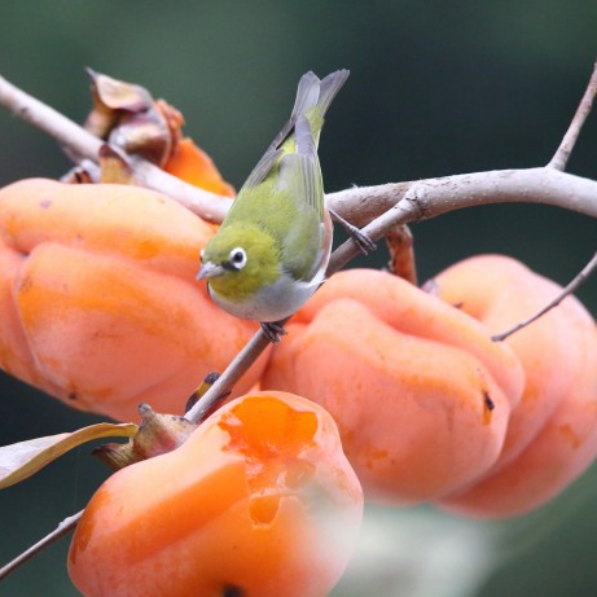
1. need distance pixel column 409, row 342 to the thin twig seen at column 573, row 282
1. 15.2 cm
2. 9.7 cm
2
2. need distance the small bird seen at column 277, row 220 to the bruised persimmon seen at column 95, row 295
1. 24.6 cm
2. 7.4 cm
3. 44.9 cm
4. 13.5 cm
2
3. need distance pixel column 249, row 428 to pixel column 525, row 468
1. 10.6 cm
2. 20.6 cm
2
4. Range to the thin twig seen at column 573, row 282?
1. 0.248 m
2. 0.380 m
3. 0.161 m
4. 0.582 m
4
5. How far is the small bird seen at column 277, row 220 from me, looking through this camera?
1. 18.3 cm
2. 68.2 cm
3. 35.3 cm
2
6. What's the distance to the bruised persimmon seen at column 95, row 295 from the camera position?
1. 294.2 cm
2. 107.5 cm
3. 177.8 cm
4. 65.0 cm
4
